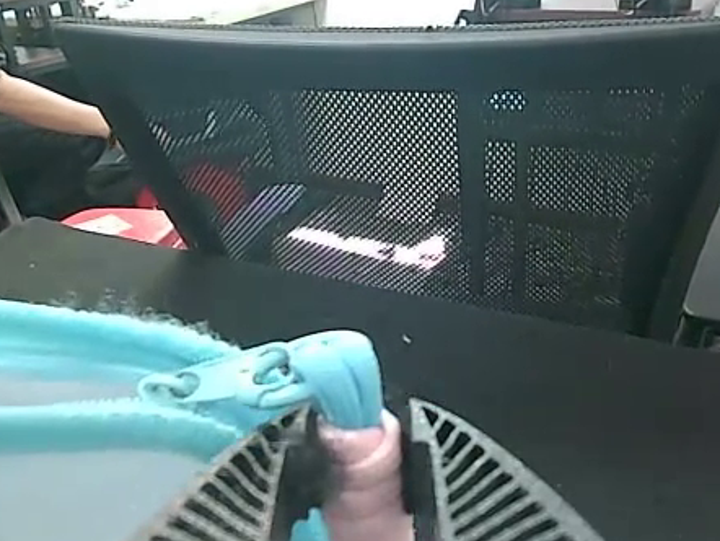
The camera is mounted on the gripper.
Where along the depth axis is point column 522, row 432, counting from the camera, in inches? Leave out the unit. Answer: 14.9
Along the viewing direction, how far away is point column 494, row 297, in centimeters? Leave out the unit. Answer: 50.9
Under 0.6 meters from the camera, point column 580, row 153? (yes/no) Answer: yes
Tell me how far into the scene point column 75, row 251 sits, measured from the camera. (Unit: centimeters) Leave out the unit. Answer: 62.1
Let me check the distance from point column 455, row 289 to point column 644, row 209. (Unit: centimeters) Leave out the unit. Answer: 14.1
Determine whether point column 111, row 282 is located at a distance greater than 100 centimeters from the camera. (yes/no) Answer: no
